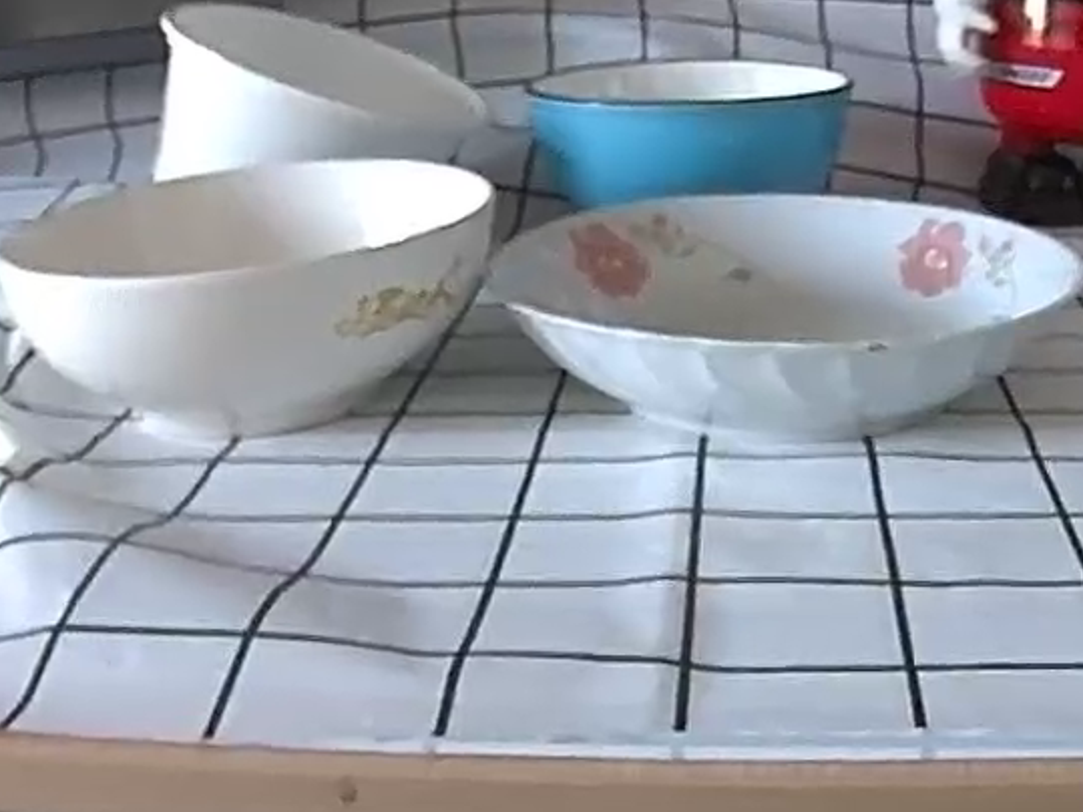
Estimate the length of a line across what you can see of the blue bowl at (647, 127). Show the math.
Real span ~ 12.6 cm
Opposite edges: (536, 141), (845, 117)
Apparent span = sqrt((845 - 536)**2 + (141 - 117)**2) = 310 px
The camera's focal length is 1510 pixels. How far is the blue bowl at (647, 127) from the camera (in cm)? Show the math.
Distance = focal length * real span / apparent span = 1510 * 12.6 / 310 = 61.4 cm
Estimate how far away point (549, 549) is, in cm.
37.0
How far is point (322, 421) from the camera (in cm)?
45.1
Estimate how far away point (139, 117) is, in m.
0.723
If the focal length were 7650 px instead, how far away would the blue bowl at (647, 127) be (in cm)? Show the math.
Distance = focal length * real span / apparent span = 7650 * 12.6 / 310 = 310.9 cm
